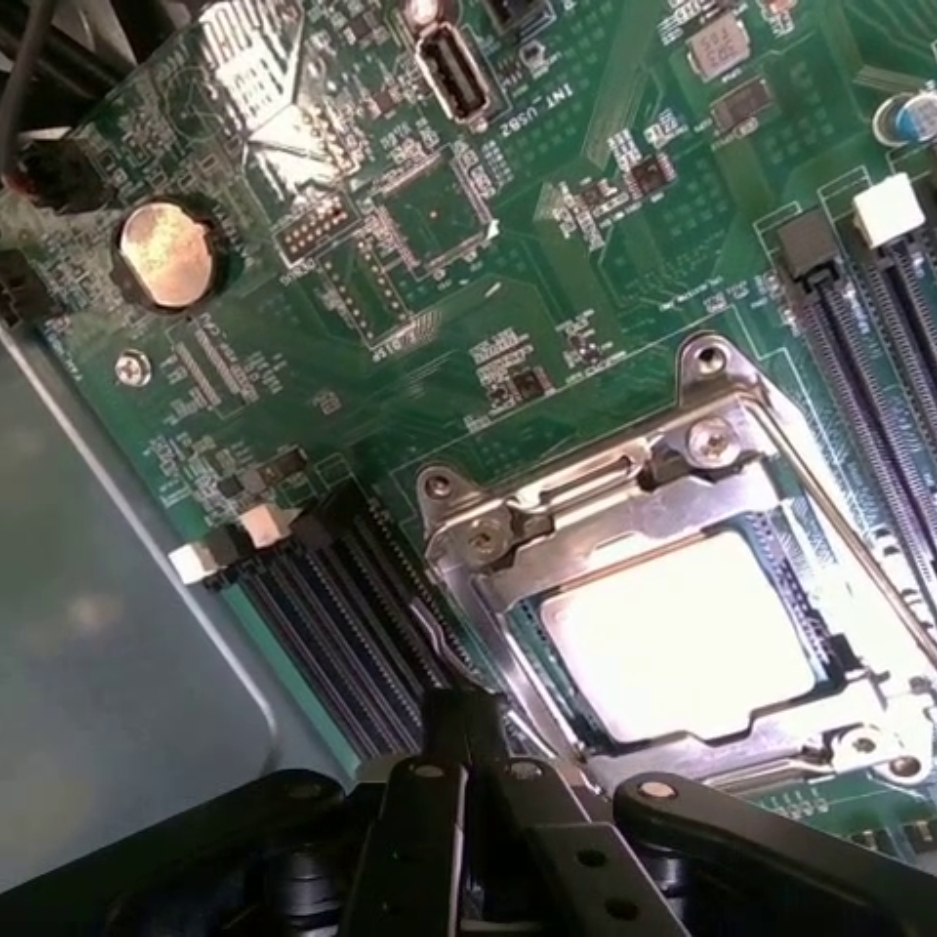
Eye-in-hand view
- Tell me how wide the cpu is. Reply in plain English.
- The real-world width of the cpu is close to 4.3 cm.
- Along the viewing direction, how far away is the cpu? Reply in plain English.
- The cpu has a depth from the camera of 14.9 cm.
